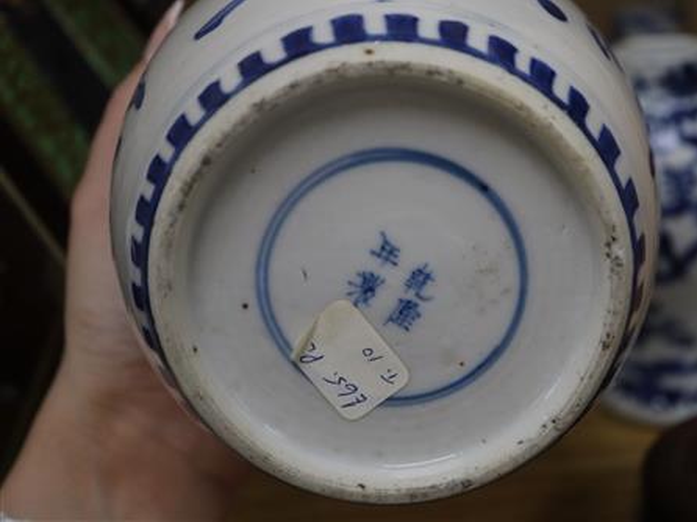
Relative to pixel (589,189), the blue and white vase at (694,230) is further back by 20.4 centimeters.
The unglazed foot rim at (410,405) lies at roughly 45.1 centimeters from the camera.
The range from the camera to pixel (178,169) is 42.4 centimeters.
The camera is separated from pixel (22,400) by 61.8 centimeters.
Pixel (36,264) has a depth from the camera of 60.8 centimeters.
